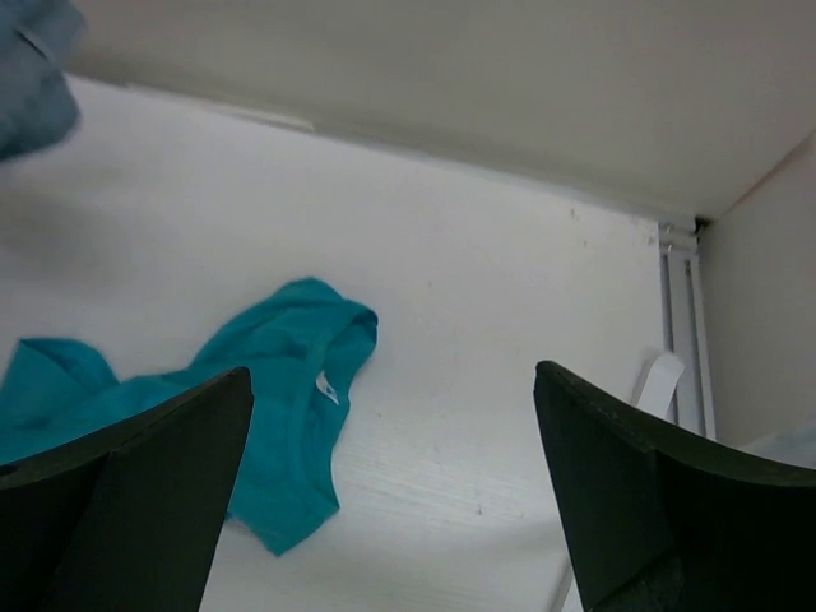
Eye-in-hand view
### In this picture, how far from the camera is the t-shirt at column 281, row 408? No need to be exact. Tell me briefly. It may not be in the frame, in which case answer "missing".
Around 42 centimeters.

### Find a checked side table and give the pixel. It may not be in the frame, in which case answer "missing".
missing

